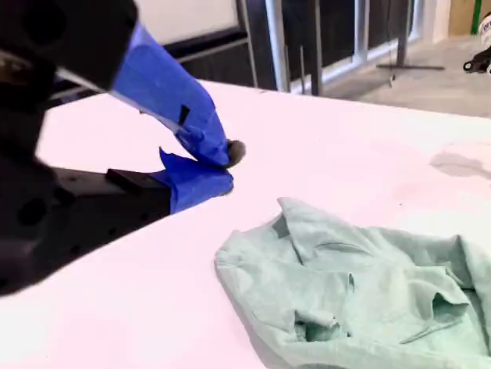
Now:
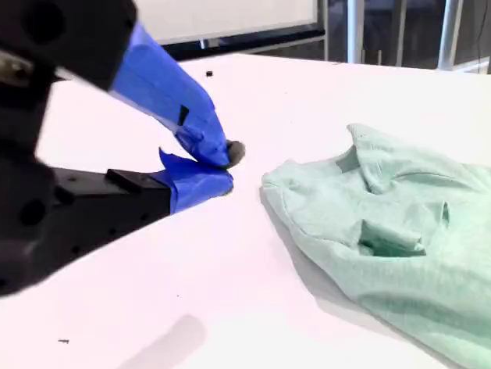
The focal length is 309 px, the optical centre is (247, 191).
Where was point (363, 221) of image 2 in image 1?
[295, 310]
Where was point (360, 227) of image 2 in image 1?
[293, 313]
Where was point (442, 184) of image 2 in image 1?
[348, 250]
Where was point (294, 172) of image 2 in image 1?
[242, 245]
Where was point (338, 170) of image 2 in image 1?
[275, 234]
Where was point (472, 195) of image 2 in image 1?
[368, 260]
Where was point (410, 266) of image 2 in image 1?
[325, 348]
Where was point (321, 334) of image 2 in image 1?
out of view
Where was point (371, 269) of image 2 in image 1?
[302, 351]
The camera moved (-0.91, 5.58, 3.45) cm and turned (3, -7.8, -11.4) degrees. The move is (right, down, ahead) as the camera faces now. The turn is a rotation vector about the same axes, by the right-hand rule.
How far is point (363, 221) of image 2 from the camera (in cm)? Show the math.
Match in image 1: (295, 310)
Lens distortion: small
Corrected for the turn = (295, 310) rotated by (-3, 7.8, 11.4) degrees = (313, 344)
Parallax in y = 344 − 221 = 123 px
Pixels from centre = 344 − 191 = 153 px
Depth = (focal length × move down − pixels from centre × move ahead) ÷ parallax = (309 × 5.58 − 153 × 3.45) ÷ 123 = (1724.22 − 527.85) ÷ 123 = 1196.37 ÷ 123 = 9.7 cm
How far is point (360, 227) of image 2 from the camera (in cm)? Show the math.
Match in image 1: (293, 313)
Lens distortion: small
Corrected for the turn = (293, 313) rotated by (-3, 7.8, 11.4) degrees = (310, 347)
Parallax in y = 347 − 227 = 120 px
Pixels from centre = 347 − 191 = 156 px
Depth = (focal length × move down − pixels from centre × move ahead) ÷ parallax = (309 × 5.58 − 156 × 3.45) ÷ 120 = (1724.22 − 538.2) ÷ 120 = 1186.02 ÷ 120 = 9.9 cm
